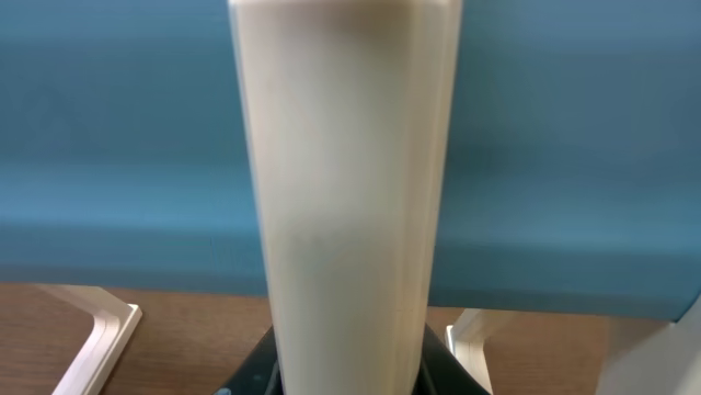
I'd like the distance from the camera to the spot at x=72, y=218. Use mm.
It's 83 mm away.

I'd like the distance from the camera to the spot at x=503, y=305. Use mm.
It's 81 mm away.

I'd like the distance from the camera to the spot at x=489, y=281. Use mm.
It's 79 mm away.

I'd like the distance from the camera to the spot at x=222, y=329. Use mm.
It's 313 mm away.

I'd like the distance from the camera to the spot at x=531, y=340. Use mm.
It's 300 mm away.

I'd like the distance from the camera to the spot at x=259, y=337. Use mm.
It's 307 mm away.

